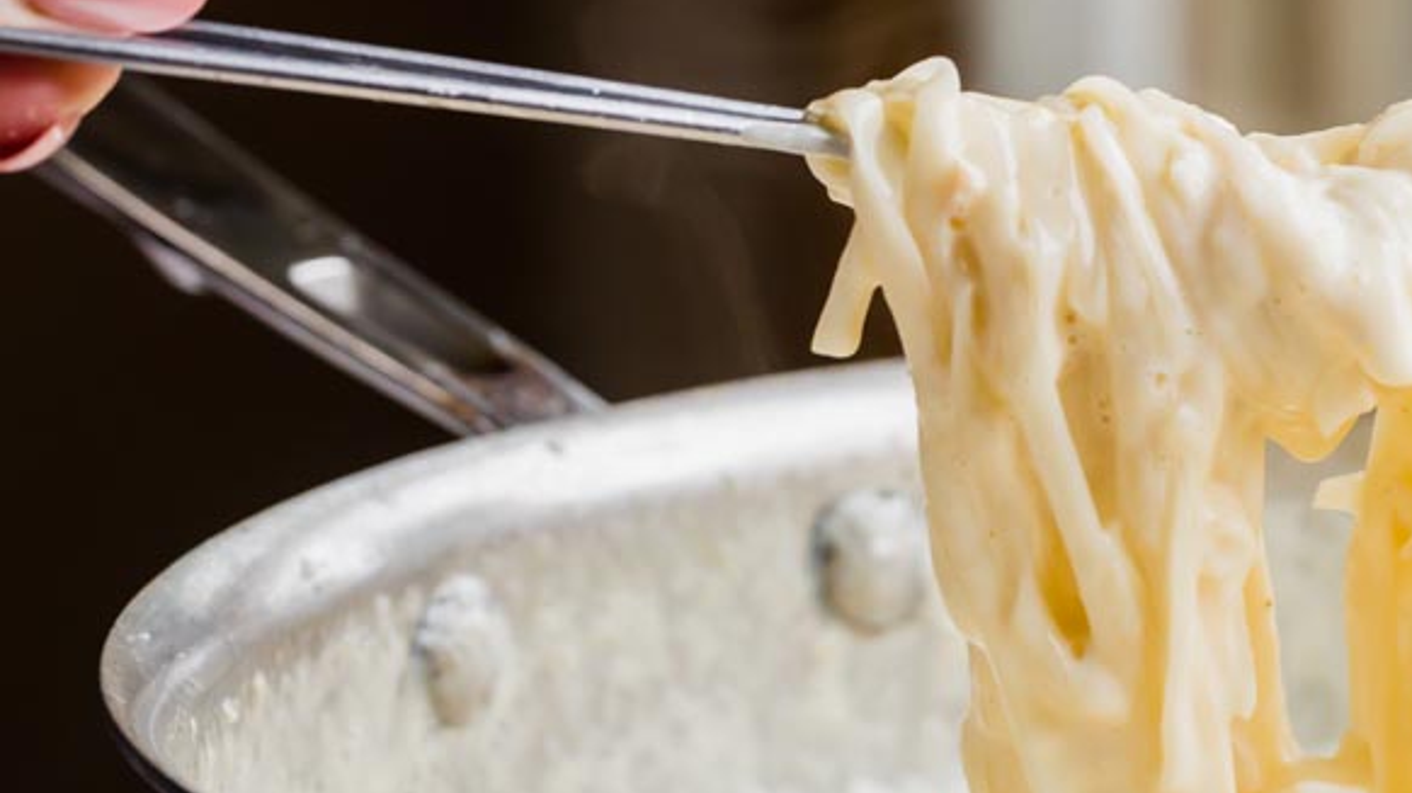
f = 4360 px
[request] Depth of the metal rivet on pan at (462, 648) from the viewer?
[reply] 44.1 cm.
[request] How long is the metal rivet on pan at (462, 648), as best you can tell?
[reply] 1.5 cm.
